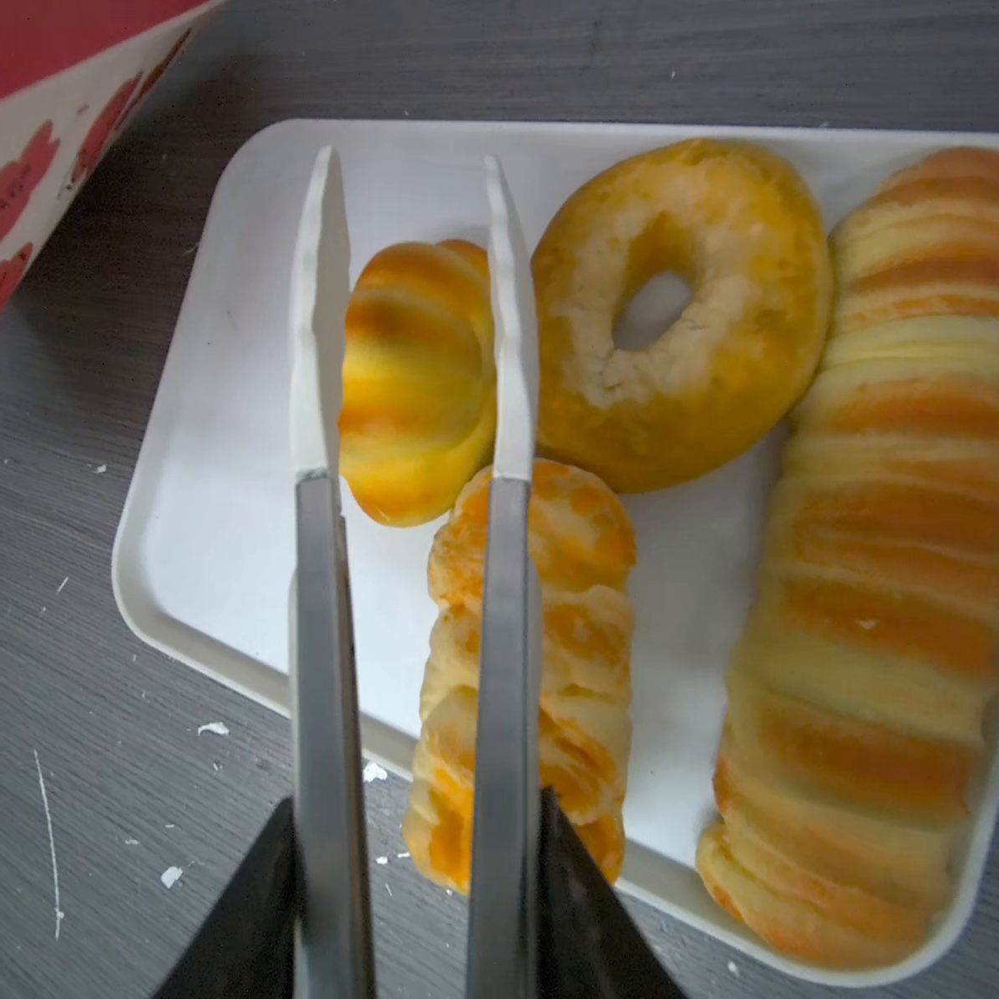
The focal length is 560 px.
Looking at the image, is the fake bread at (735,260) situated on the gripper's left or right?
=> right
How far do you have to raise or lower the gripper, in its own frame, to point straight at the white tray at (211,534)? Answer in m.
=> 0.035 down
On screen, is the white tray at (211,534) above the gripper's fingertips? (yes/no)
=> Yes
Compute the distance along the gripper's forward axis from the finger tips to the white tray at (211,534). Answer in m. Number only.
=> 0.155
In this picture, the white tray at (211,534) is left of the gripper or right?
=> left
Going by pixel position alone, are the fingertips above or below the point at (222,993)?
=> Above
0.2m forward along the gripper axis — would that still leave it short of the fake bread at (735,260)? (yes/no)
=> No
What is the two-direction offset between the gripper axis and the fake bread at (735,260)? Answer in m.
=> 0.088 right, 0.075 up
